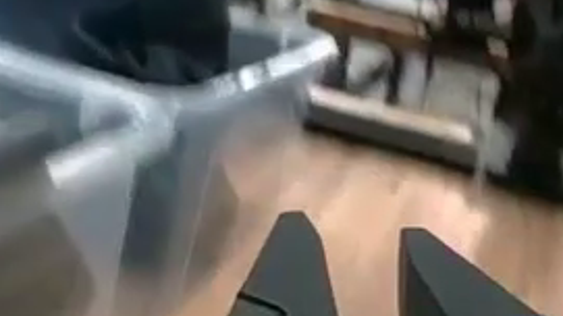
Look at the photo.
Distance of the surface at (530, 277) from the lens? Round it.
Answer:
54 centimeters
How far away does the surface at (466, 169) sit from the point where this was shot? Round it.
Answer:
76 centimeters
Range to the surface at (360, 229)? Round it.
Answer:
58 centimeters
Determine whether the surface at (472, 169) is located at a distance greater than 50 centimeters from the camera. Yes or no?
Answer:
yes
